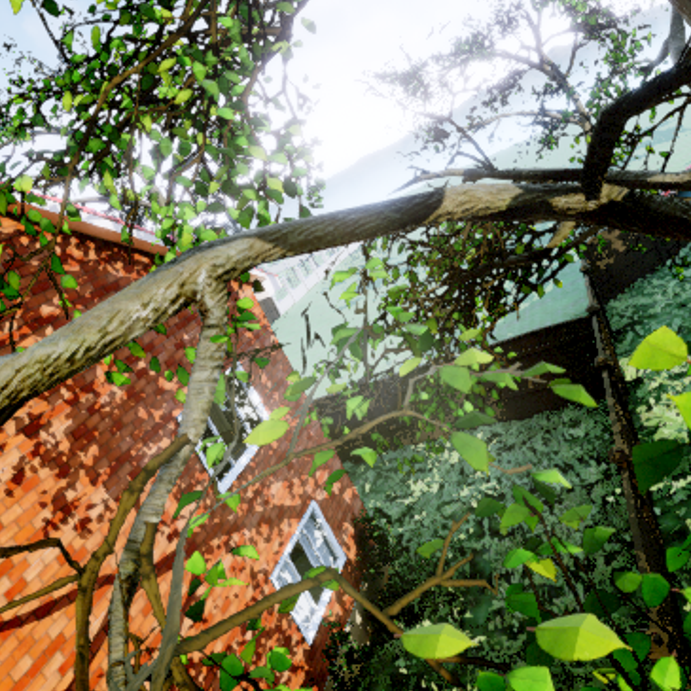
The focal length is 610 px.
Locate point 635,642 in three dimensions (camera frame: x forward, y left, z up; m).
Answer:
(1.55, -0.73, -0.74)

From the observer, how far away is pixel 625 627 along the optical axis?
9.45 metres

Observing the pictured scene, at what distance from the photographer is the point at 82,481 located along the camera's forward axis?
7.30 meters

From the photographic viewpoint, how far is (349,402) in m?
2.52

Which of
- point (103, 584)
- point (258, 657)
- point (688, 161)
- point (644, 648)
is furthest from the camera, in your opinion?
point (688, 161)

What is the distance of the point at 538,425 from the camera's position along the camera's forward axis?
51.4 ft

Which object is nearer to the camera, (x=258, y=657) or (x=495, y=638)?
(x=258, y=657)

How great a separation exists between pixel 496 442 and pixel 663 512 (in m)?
5.20

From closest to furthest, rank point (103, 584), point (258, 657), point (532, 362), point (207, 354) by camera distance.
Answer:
point (207, 354) < point (103, 584) < point (258, 657) < point (532, 362)

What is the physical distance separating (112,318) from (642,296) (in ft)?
68.8

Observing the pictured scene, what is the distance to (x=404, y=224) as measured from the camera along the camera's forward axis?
3229 mm

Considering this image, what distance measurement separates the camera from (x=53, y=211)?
7.71m

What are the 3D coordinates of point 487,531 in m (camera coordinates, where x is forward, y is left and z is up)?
(12.93, -3.01, -3.89)

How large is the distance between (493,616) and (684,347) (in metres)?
11.3

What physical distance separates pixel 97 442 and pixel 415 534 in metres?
8.40

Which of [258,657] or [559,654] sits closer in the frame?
[559,654]

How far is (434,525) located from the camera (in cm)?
1402

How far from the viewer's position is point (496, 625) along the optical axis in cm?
1063

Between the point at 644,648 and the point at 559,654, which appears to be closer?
the point at 559,654

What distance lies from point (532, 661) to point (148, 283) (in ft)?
6.32

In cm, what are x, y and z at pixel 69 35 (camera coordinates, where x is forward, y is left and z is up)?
(434, 201, 227)

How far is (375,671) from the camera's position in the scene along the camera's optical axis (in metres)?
11.0

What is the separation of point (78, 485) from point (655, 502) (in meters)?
10.1
